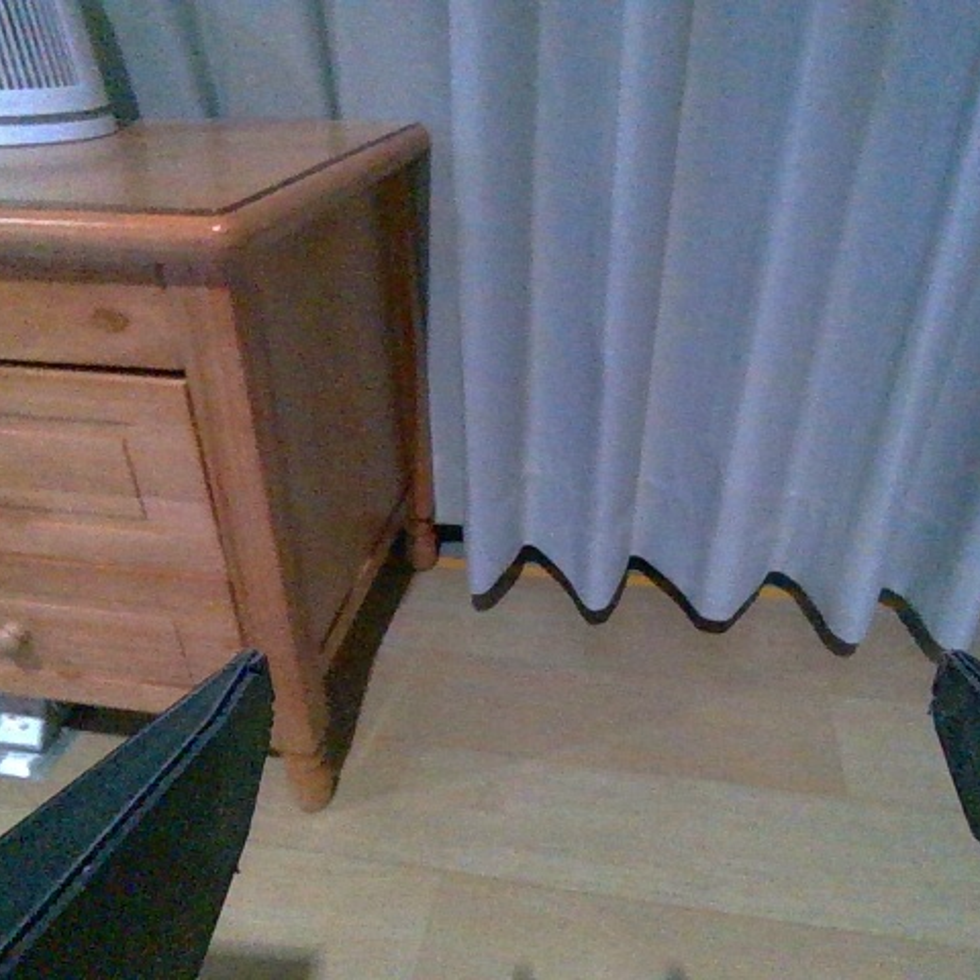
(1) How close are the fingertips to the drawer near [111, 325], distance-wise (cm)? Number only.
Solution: 42.4
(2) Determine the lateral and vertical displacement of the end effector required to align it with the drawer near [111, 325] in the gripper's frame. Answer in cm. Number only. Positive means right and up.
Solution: (-23.5, -6.7)
